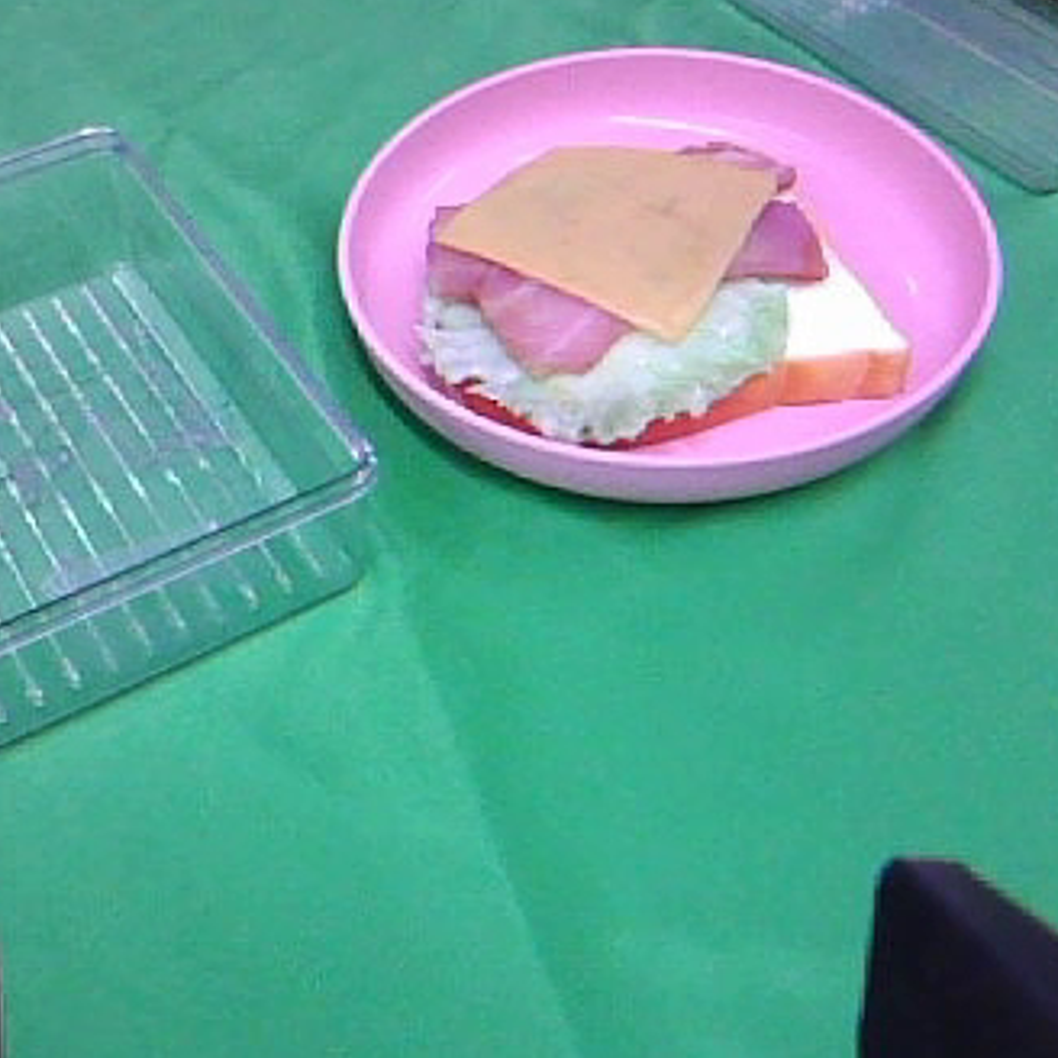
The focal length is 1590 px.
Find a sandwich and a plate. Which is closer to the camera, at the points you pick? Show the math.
Sandwich: pixel (617, 295), depth ≈ 47.6 cm
Plate: pixel (904, 214), depth ≈ 53.8 cm
Compare the depths: 47.6 < 53.8
Answer: sandwich
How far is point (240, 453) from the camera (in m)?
0.498
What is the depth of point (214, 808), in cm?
41.4
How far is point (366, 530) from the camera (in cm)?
44.8
